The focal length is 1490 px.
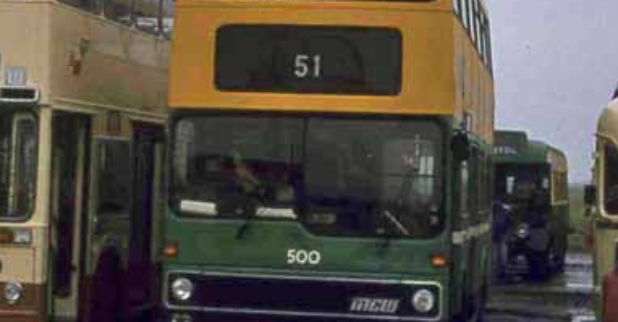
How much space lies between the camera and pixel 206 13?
1336 centimetres

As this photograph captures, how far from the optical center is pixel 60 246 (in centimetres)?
1489

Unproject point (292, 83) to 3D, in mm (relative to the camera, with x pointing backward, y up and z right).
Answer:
(-13242, 689, -151)

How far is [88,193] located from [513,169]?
20.1 m

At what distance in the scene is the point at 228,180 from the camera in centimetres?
1323

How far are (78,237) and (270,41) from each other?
10.6 ft

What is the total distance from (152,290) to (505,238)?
15157mm

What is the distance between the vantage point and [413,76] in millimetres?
13118

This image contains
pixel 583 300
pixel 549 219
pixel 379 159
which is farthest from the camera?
pixel 549 219

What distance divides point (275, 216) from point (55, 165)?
2487mm

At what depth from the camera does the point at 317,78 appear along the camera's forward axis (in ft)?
43.4

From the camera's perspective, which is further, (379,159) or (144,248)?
(144,248)

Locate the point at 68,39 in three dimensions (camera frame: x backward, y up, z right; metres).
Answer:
(-14.38, 1.17, -2.32)

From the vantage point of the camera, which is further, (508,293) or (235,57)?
(508,293)

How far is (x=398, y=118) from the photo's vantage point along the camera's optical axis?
42.9 feet

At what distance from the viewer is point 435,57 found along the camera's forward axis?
13.1 m

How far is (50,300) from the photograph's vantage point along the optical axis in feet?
46.8

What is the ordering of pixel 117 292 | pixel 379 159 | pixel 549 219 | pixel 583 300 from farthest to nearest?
pixel 549 219 → pixel 583 300 → pixel 117 292 → pixel 379 159

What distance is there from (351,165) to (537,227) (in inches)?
818

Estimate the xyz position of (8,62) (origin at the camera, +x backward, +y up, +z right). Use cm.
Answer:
(-1368, 91, -276)

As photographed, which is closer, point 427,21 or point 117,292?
point 427,21

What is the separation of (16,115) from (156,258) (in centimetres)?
459

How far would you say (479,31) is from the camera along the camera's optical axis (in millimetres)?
18420
